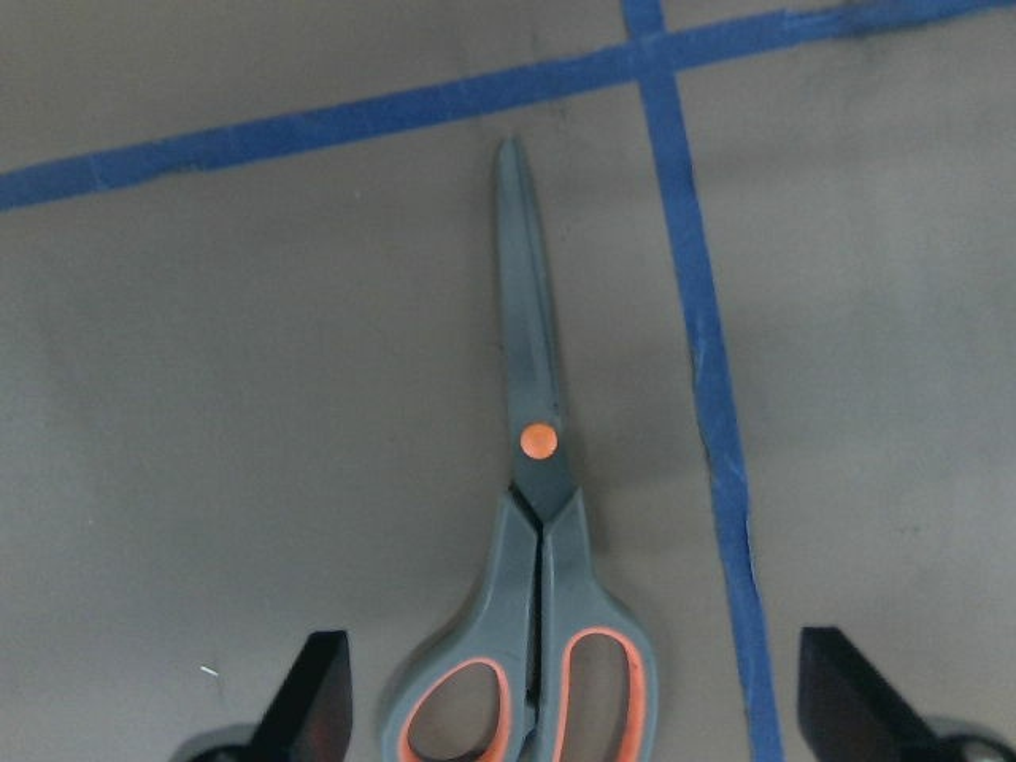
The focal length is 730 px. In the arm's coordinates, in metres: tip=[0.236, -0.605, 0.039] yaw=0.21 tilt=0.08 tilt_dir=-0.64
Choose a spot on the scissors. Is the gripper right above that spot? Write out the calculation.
Scissors: pixel (542, 602)
Where the gripper would land: (548, 563)
Gap right in the picture ≈ -0.002 m
Gap up in the picture ≈ -0.013 m
Picture right, in the arm's axes = (cos(yaw), sin(yaw)) = (cos(0.21), sin(0.21)) = (0.978, 0.208)
Picture up, in the arm's axes = (-sin(yaw), cos(yaw)) = (-0.208, 0.978)
Move = gap right × picture right + gap up × picture up = -0.002 × (0.978, 0.208) + (-0.013) × (-0.208, 0.978) = (0.001, -0.013) m
Goal = tip + move = (0.236, -0.605) + (0.001, -0.013) = (0.237, -0.618) m
Distance to move = √(0.001² + (-0.013)²) = 0.013 m
Lined up (within 0.02 m)? 0.013 < 0.02, so yes
